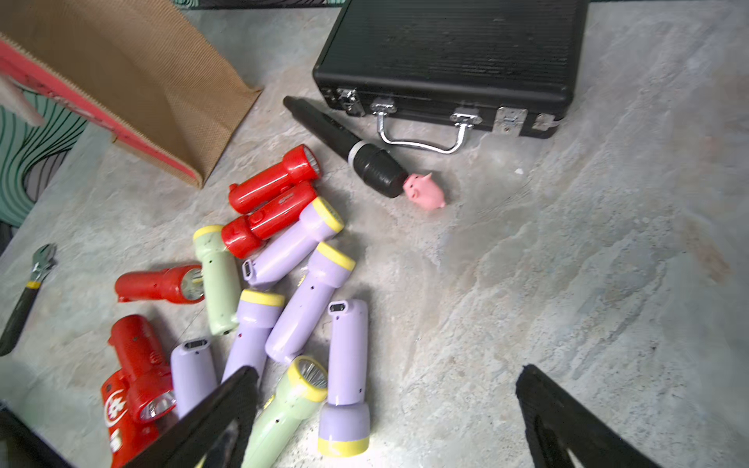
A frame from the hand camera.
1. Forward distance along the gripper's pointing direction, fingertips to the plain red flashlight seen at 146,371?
5.2 in from the fingertips.
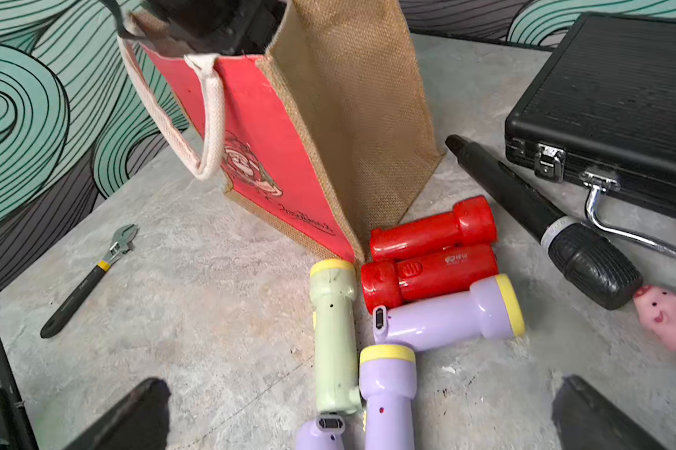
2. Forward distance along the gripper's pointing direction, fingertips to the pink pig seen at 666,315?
5.8 in from the fingertips.
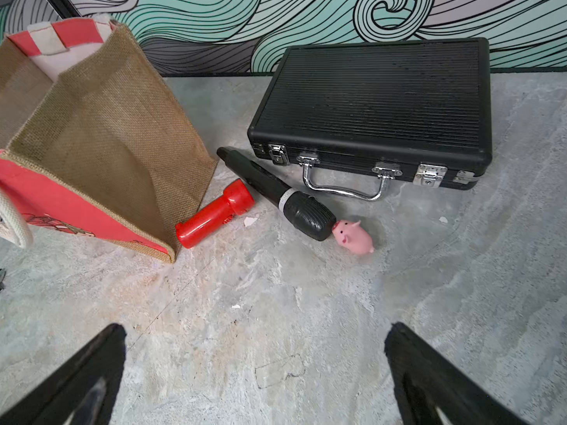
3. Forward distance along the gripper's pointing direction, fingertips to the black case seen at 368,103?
12.3 in from the fingertips.
